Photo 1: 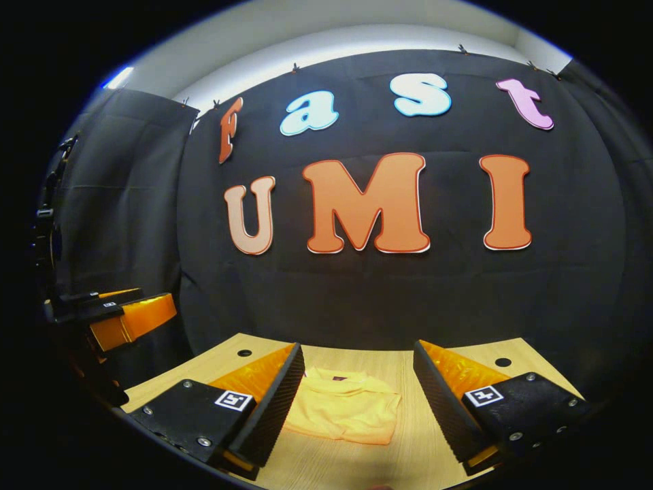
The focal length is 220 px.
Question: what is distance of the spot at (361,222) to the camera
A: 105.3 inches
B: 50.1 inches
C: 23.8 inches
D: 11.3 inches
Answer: C: 23.8 inches

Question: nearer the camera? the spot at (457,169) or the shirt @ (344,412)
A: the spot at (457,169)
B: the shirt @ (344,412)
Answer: B: the shirt @ (344,412)

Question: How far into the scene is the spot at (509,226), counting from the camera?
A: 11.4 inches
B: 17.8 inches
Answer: B: 17.8 inches

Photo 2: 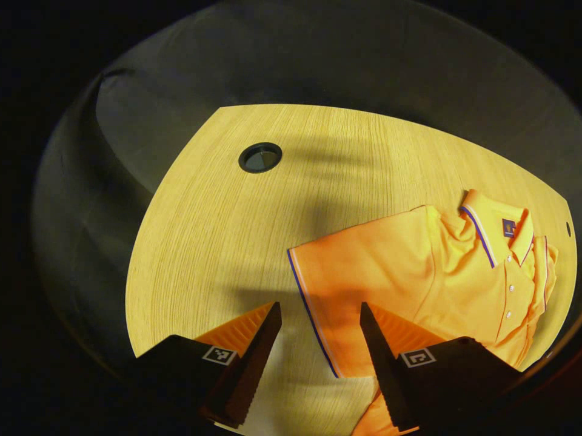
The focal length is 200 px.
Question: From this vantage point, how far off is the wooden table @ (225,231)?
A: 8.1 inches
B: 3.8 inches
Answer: A: 8.1 inches

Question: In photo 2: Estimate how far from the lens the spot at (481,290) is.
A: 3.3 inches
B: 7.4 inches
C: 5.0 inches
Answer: C: 5.0 inches

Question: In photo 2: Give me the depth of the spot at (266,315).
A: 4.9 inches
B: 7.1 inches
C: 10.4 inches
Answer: A: 4.9 inches

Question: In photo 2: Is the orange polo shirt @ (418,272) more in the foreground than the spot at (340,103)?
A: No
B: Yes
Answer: B: Yes

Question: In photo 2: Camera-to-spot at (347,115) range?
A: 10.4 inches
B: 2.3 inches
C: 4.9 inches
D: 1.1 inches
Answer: A: 10.4 inches

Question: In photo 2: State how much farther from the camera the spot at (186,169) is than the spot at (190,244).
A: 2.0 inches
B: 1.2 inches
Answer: A: 2.0 inches

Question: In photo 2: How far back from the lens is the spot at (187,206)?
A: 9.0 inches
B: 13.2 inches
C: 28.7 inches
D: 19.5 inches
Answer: A: 9.0 inches

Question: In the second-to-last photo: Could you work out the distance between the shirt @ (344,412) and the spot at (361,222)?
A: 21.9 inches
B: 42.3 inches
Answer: A: 21.9 inches

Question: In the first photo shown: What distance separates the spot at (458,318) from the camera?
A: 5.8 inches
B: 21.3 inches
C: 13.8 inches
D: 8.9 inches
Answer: B: 21.3 inches

